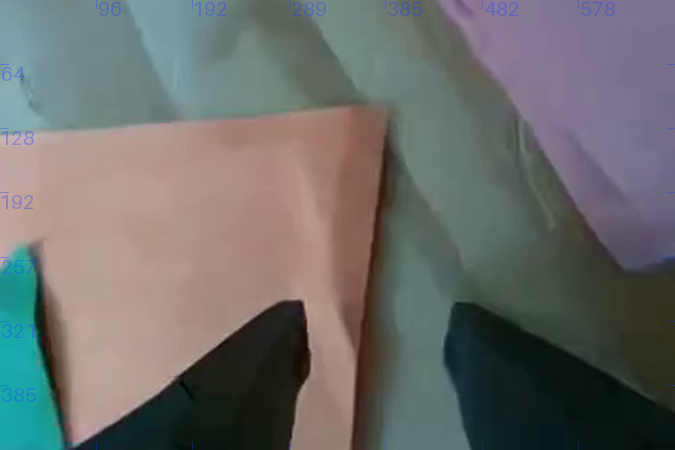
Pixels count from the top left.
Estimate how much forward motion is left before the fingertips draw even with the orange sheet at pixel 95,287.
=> 5.3 centimetres
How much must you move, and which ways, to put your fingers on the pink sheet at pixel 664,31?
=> 4.5 centimetres to the right, 5.1 centimetres up, 0.8 centimetres forward
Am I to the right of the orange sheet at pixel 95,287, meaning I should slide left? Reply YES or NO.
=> YES
